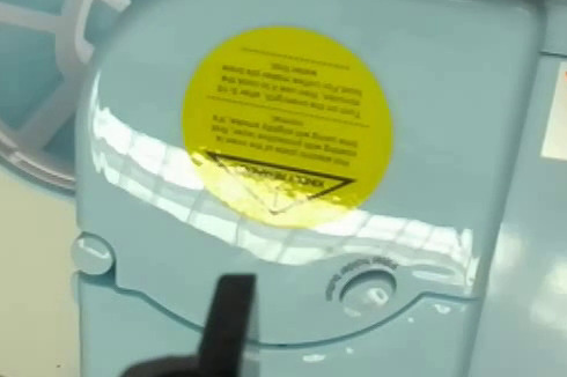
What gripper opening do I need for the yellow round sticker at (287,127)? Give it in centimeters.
Close to 6.5 cm.

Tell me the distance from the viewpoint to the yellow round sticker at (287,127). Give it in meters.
The camera is 0.257 m from the yellow round sticker at (287,127).

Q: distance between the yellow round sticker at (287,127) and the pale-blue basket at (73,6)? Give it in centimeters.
Roughly 10.9 cm.

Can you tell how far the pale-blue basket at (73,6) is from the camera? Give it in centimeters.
The pale-blue basket at (73,6) sits about 31.2 cm away.

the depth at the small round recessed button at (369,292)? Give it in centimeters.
It's roughly 27.8 cm from the lens.

